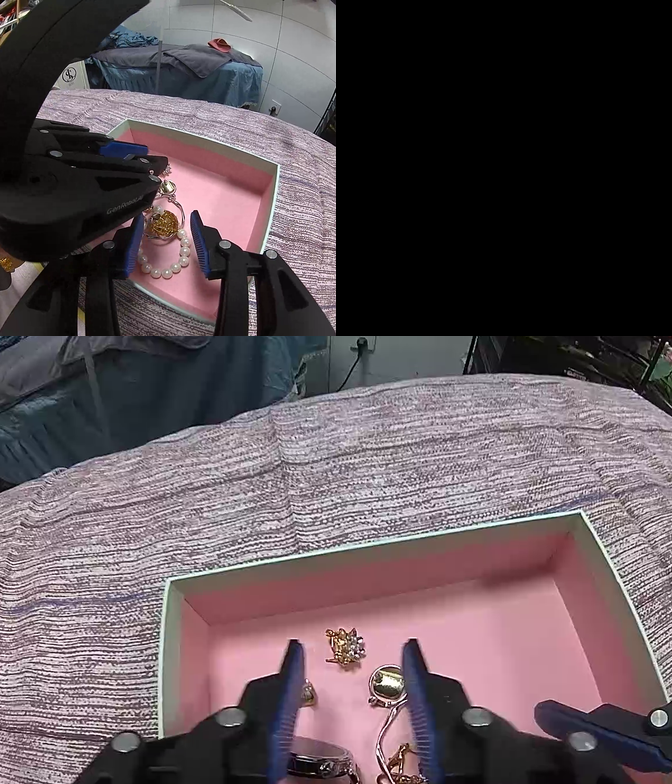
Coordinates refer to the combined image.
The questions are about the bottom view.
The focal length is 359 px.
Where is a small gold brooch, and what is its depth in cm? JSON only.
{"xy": [344, 647], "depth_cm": 16.0}
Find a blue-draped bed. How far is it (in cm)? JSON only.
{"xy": [149, 355], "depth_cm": 48.9}
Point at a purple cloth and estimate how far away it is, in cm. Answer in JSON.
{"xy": [294, 472], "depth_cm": 23.2}
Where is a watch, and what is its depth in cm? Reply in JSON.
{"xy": [320, 764], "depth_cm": 10.7}
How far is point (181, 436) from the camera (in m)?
0.280
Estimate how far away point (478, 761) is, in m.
0.068
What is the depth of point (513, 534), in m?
0.153
